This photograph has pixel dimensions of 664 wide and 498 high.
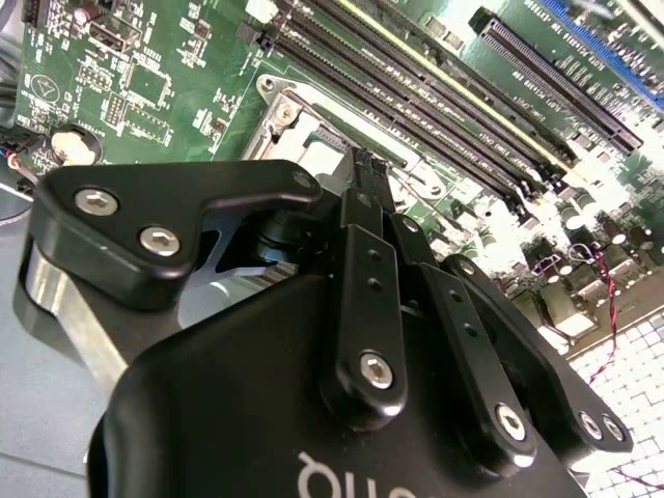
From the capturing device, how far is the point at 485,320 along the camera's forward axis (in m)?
0.115

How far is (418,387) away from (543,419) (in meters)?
0.037

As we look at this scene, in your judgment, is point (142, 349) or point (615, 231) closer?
point (142, 349)

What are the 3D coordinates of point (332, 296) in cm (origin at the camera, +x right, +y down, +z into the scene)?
(0.1, 1.0, 8.6)

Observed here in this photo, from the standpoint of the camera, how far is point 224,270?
0.108 meters

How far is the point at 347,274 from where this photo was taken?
0.088m

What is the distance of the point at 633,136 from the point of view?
0.570 ft

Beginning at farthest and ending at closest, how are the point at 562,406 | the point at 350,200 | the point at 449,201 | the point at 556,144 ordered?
1. the point at 449,201
2. the point at 556,144
3. the point at 350,200
4. the point at 562,406

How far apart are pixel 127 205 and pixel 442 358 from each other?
0.070 meters

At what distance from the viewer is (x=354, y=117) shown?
0.605ft

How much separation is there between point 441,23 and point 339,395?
0.152m

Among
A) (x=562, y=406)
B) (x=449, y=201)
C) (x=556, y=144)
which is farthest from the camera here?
(x=449, y=201)

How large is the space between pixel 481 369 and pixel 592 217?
174 mm

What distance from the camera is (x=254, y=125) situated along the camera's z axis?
19.2 cm

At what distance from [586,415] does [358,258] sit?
0.062m

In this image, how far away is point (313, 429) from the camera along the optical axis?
0.062 meters

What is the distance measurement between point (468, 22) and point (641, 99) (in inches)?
3.32

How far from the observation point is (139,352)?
0.069m

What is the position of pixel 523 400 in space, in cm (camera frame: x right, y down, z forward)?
(4.8, 3.8, 10.2)

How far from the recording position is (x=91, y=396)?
17.6 centimetres

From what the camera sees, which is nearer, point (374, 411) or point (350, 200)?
point (374, 411)

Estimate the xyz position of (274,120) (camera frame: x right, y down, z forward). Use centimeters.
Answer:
(-2.5, -5.7, 18.5)

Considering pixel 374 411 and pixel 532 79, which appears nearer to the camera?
pixel 374 411
